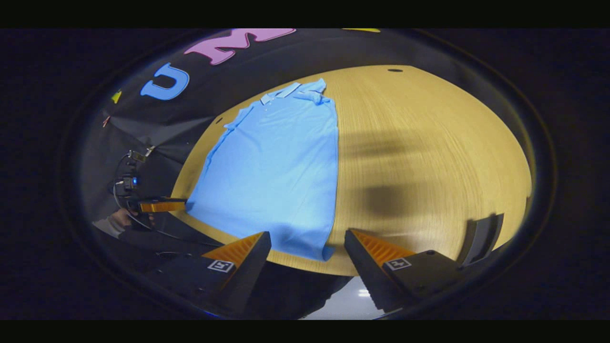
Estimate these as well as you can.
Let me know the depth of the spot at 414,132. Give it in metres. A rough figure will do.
Approx. 0.18 metres

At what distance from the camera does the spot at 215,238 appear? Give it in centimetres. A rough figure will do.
Approx. 25 centimetres

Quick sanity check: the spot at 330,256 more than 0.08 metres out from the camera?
Yes

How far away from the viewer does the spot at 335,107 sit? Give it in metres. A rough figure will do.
Approx. 0.28 metres

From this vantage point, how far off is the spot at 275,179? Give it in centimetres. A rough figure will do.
Approx. 25 centimetres

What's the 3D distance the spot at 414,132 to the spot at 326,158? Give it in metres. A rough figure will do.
Approx. 0.18 metres

